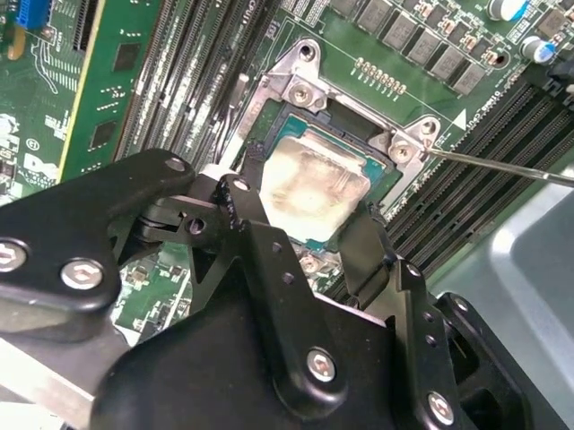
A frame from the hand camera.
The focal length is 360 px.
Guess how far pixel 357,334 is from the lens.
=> 8.3 centimetres.
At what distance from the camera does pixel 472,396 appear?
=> 8.9 centimetres.
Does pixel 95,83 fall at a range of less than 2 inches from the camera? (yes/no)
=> No.
